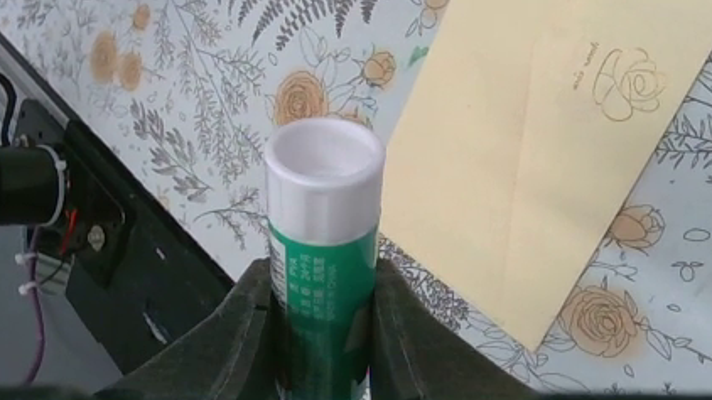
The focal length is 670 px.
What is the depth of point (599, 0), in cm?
25.2
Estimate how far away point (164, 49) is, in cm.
44.8
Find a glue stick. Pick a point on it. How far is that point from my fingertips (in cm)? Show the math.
Where the fingertips would meet: at (326, 271), depth ≈ 14.9 cm
Glue stick: at (323, 161), depth ≈ 10.4 cm
Ahead = object depth - fingertip depth = 10.4 - 14.9 = -4.5 cm
Right of the fingertips ≈ 0.0 cm
Down from the fingertips ≈ -2.3 cm
Distance = sqrt(ahead^2 + right^2 + down^2) = sqrt((-4.5)^2 + 0.0^2 + (-2.3)^2) = 5.1 cm
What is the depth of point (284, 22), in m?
0.370
